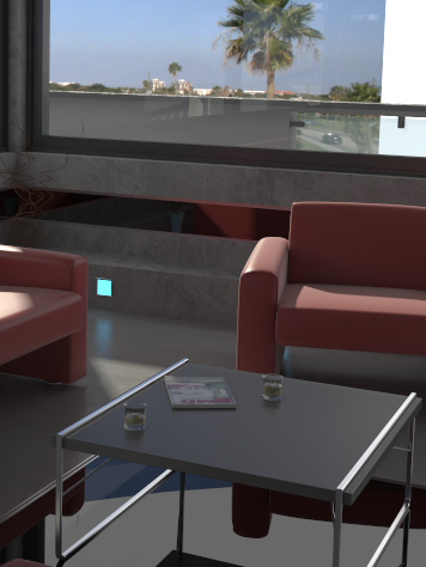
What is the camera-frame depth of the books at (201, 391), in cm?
390.8
